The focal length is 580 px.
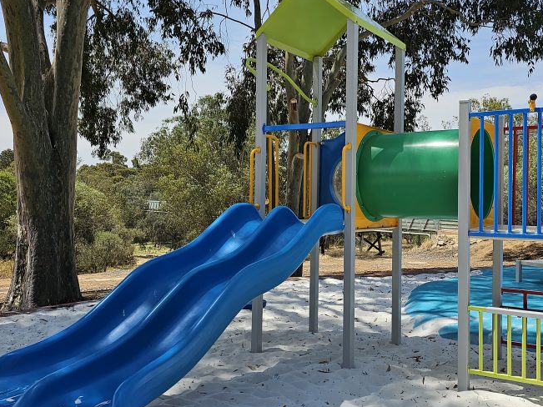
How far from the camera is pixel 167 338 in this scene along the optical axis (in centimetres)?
411

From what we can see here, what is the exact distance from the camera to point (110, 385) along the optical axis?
3798mm

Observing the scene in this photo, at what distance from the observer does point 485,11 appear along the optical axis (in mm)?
11693

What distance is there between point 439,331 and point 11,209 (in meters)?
18.5

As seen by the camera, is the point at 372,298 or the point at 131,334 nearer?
the point at 131,334

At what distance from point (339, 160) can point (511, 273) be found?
780 cm

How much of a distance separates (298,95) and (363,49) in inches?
101

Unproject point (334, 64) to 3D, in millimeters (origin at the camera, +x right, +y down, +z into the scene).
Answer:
(1349, -2976, 12502)

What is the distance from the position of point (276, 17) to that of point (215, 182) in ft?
61.7

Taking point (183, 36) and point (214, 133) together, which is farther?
point (214, 133)

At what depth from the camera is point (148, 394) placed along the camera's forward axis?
349cm

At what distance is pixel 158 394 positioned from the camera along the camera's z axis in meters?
3.57

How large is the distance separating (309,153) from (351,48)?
1181mm

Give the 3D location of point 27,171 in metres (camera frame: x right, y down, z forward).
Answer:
(-3.38, -0.44, 8.46)

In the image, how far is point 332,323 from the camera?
269 inches

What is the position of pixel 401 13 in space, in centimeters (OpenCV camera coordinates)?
(290, -423, 1289)

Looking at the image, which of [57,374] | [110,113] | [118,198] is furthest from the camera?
[118,198]

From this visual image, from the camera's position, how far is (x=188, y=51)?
1279 centimetres

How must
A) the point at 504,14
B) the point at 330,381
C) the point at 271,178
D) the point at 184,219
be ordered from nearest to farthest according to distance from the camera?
the point at 330,381 → the point at 271,178 → the point at 504,14 → the point at 184,219

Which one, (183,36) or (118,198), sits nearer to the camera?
(183,36)

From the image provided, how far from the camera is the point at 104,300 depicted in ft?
15.1

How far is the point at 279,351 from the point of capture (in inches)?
222

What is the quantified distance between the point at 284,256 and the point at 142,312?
45.7 inches
